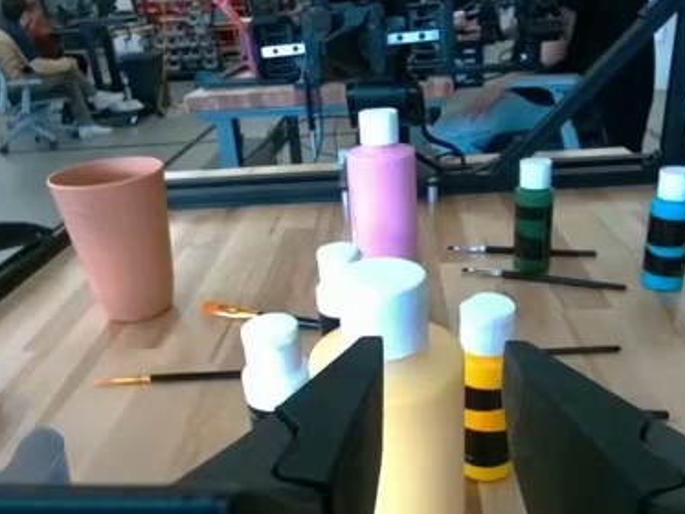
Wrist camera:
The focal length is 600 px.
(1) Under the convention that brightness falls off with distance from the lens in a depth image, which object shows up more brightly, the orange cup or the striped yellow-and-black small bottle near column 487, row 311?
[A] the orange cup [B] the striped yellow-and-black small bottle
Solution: B
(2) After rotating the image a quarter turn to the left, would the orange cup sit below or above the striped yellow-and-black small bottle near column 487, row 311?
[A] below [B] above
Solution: A
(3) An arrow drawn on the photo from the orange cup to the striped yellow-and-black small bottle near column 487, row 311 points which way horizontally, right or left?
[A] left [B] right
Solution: B
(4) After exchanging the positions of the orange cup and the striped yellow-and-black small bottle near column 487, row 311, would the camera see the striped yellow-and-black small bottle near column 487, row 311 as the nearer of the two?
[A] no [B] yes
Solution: A
